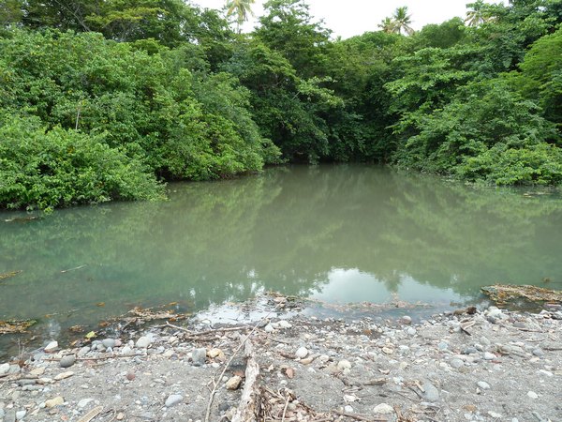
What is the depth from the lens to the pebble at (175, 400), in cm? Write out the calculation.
Edges: (164, 403), (183, 396)
Physical size across the view ~ 12.5 cm
Size in pixels = sqrt((183 - 164)**2 + (403 - 396)**2) = 20 px
Focal length ~ 400 px
Distance = focal length * physical size / size in pixels = 400 * 12.5 / 20 = 250.0 cm
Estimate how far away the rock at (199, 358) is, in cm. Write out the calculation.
Edges: (198, 348), (198, 366)
Physical size across the view ~ 13.4 cm
Size in pixels = 366 - 348 = 18 px
Distance = focal length * physical size / size in pixels = 400 * 13.4 / 18 = 297.8 cm
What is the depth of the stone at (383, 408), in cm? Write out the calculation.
Edges: (372, 409), (394, 409)
Physical size across the view ~ 13.0 cm
Size in pixels = 394 - 372 = 22 px
Distance = focal length * physical size / size in pixels = 400 * 13.0 / 22 = 236.4 cm
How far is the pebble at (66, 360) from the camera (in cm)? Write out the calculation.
Edges: (59, 363), (76, 358)
Physical size across the view ~ 13.2 cm
Size in pixels = sqrt((76 - 59)**2 + (363 - 358)**2) = 18 px
Distance = focal length * physical size / size in pixels = 400 * 13.2 / 18 = 293.3 cm
